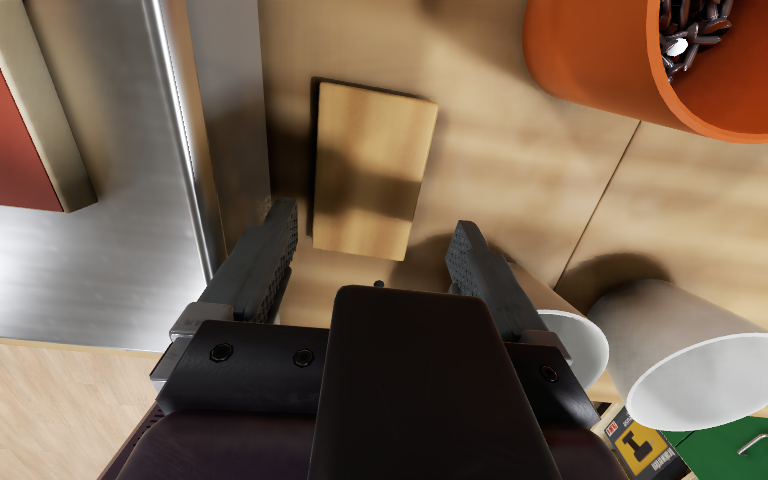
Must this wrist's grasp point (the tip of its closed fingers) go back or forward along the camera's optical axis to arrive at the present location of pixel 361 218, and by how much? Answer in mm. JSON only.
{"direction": "forward", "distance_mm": 40}

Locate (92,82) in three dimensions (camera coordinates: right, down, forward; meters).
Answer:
(-0.083, -0.045, 0.081)

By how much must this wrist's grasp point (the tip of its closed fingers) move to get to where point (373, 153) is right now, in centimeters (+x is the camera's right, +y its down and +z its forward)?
(-0.3, -4.9, 1.8)

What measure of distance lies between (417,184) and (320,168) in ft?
0.208

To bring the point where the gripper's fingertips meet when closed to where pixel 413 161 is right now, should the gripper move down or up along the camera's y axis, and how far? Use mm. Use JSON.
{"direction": "up", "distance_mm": 44}

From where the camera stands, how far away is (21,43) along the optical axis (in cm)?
7.3

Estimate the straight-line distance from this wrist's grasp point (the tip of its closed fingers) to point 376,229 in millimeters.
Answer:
44

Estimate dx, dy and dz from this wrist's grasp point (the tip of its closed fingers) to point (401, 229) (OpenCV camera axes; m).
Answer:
(0.016, -0.002, 0.043)

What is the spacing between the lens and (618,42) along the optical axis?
0.088m

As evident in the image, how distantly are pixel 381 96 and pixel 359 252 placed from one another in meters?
0.105

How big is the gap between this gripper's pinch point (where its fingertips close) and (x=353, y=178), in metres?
0.046

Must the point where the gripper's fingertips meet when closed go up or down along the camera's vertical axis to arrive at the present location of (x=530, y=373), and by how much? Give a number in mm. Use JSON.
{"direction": "down", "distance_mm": 39}

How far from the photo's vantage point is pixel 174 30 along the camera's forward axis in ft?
0.255

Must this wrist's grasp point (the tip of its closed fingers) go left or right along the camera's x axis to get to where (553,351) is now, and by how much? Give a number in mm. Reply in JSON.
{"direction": "right", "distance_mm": 51}

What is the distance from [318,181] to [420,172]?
67mm

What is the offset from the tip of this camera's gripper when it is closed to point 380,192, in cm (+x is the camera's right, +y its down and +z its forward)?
(0.2, -2.7, 3.0)

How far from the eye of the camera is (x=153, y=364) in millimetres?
1638

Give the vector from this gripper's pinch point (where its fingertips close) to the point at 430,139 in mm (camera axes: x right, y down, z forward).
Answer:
(32, -56, 14)

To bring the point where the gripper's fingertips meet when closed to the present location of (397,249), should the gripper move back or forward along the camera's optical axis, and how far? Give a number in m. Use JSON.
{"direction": "forward", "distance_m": 0.051}

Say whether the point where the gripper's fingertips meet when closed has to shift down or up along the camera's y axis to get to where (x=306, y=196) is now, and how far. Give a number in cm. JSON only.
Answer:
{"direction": "up", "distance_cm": 2.7}
